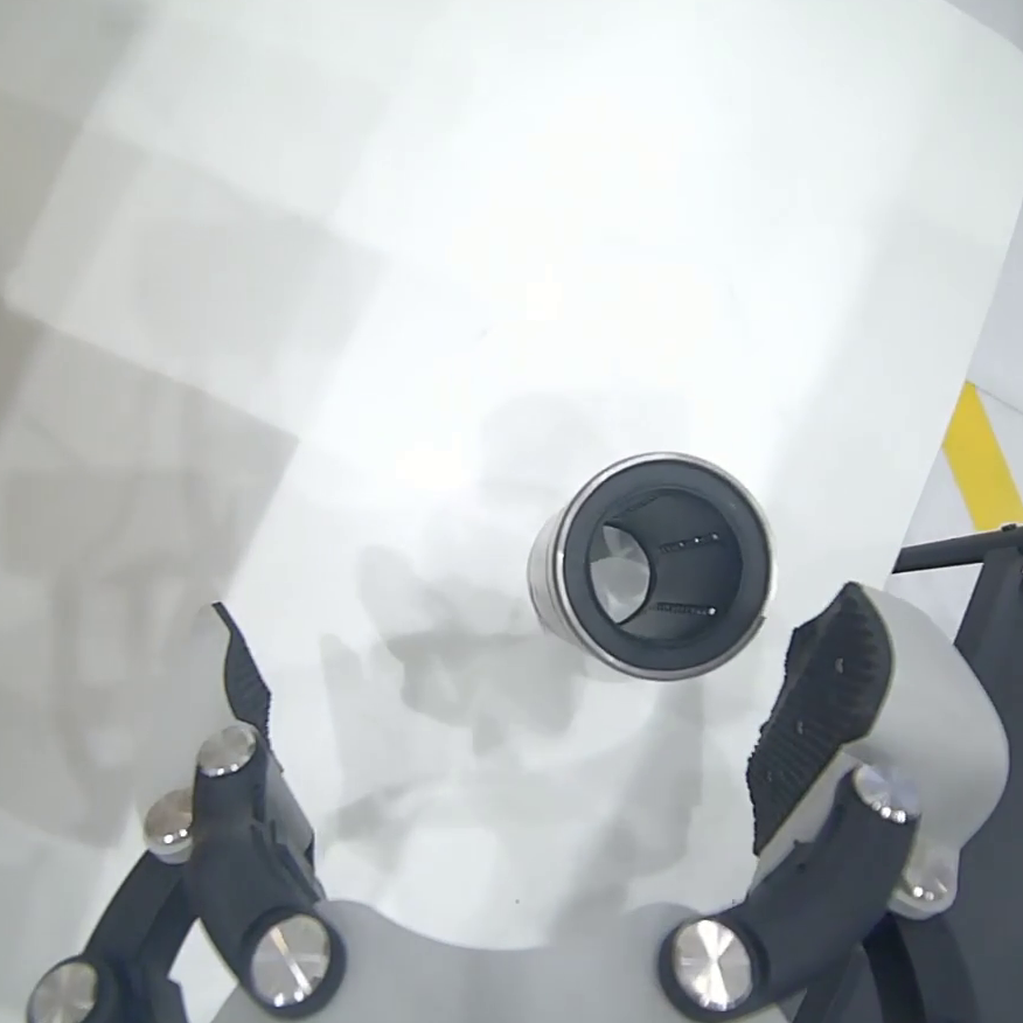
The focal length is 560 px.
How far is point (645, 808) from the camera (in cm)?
19.1
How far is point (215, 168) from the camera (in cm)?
18.6
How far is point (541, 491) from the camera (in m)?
0.191
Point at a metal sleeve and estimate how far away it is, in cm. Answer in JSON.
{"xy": [659, 569], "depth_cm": 17.9}
